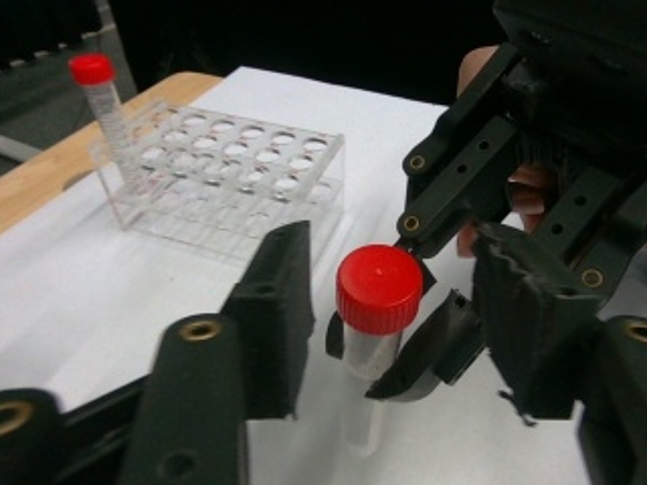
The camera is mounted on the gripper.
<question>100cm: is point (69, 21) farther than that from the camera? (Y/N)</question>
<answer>Y.</answer>
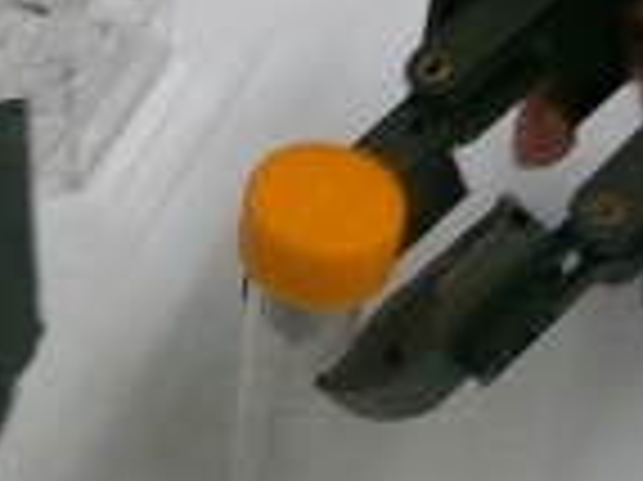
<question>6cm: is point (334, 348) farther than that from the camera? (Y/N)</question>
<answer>Y.</answer>
